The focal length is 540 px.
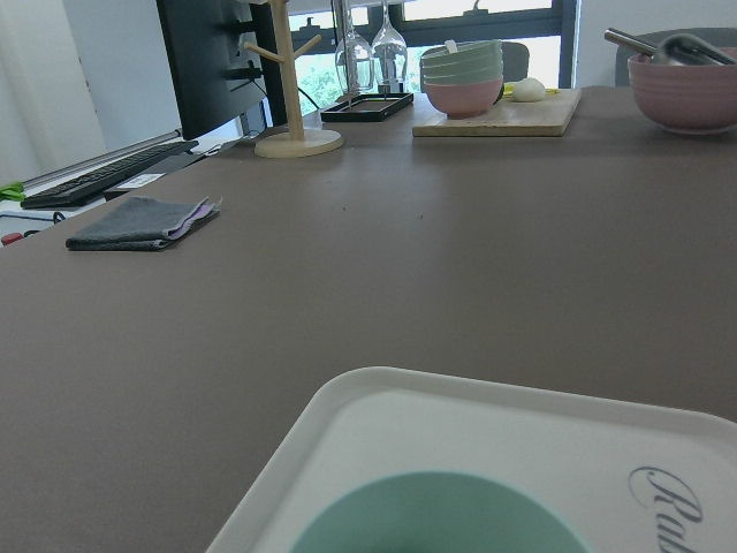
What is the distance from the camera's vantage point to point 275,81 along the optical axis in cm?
107.7

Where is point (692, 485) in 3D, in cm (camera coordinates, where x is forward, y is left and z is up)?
(22.9, -13.9, -8.8)

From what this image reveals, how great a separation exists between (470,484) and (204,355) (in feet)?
0.708

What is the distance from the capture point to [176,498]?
0.255 metres

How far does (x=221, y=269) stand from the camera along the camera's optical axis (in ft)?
1.600

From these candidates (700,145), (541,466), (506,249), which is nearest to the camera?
(541,466)

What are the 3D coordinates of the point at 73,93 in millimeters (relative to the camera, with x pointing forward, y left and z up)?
(2134, 1183, 743)

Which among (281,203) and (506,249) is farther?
(281,203)

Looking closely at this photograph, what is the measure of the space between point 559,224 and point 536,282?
4.88 inches

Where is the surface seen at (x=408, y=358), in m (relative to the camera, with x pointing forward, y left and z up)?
(0.338, -0.025, -0.050)

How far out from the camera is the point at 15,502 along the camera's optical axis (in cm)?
26.1

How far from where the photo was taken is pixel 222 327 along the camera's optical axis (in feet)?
1.288

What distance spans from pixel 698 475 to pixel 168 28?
2.831 feet

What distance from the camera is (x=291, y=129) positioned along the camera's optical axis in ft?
2.901

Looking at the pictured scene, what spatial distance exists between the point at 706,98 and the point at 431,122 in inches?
15.31

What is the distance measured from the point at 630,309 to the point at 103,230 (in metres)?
0.514

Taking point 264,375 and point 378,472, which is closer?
point 378,472

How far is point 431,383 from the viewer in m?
0.295

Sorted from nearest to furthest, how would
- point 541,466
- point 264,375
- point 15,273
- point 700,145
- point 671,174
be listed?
point 541,466 → point 264,375 → point 15,273 → point 671,174 → point 700,145

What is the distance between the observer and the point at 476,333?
355 millimetres

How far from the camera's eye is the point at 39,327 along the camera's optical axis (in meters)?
0.419

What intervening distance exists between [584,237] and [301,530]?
0.357 meters

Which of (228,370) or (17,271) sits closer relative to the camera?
(228,370)
